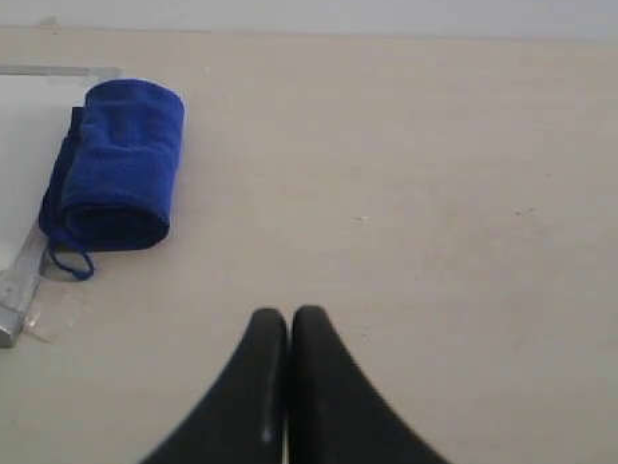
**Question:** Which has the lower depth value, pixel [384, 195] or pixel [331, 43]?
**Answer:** pixel [384, 195]

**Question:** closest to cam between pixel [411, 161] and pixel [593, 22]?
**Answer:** pixel [411, 161]

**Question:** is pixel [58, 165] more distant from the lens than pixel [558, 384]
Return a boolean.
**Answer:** true

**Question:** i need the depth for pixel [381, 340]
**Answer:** 35.6 cm

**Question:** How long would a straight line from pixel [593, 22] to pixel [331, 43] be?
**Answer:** 26.5 cm

